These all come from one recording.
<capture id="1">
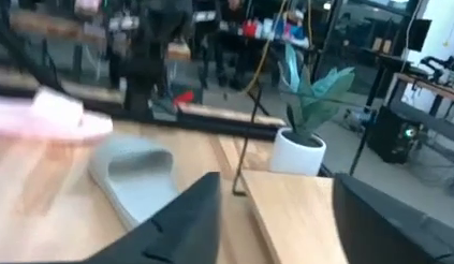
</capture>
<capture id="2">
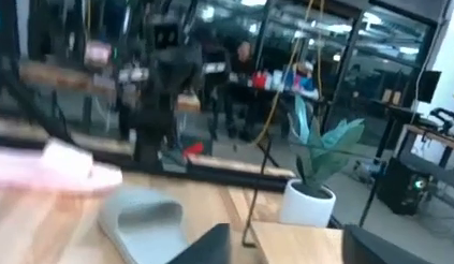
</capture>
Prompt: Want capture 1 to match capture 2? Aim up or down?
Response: Up

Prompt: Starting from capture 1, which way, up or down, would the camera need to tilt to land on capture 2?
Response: Up

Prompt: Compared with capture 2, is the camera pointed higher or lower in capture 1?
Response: Lower

